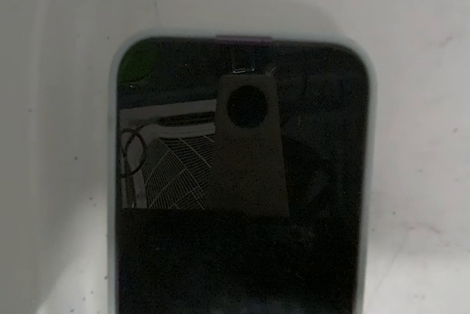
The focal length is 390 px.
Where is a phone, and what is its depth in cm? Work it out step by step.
Location: (243, 114)
Endpoints: (115, 277), (361, 282)
Apparent span = sqrt((361 - 115)^2 + (282 - 277)^2) = 246 px
Actual span: about 7.5 cm
Distance = focal length * actual span / apparent span = 390 * 7.5 / 246 = 11.9 cm
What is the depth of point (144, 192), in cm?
11.7
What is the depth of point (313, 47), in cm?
11.0
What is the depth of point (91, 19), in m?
0.110
